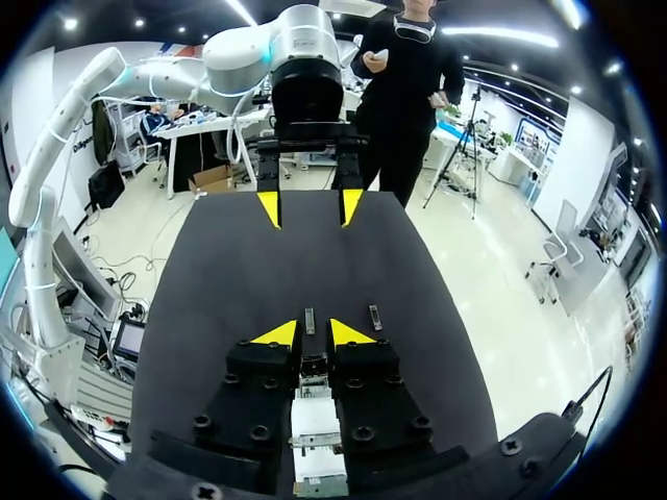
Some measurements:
The camera is separated from the spot at x=399, y=385 by 6cm.
The distance between the lens and the spot at x=288, y=171 is 239cm.
In terms of distance to the camera, between the spot at x=187, y=266 and the spot at x=156, y=235 the larger belongs to the spot at x=156, y=235.
Between the spot at x=256, y=335 and the spot at x=372, y=261, the one lying at greater depth is the spot at x=372, y=261.
The z-distance from the camera to the spot at x=501, y=196 is 266cm.
The straight-line distance between the spot at x=256, y=335 and the spot at x=372, y=261 is 30cm.
The straight-line distance between the spot at x=399, y=385 and the spot at x=187, y=266 is 52cm.
